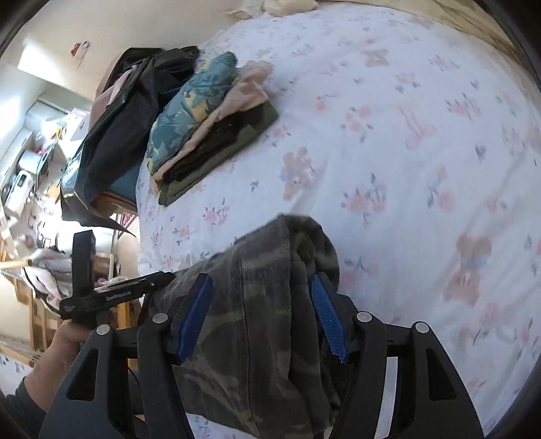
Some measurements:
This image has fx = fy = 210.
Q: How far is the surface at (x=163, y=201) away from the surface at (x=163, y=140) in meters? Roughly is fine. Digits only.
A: 0.15
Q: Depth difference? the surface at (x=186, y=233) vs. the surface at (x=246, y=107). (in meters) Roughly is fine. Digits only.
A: 0.08
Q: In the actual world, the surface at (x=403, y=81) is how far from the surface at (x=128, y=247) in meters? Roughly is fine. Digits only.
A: 2.36
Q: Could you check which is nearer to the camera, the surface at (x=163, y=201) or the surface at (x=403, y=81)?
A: surface at (x=403, y=81)
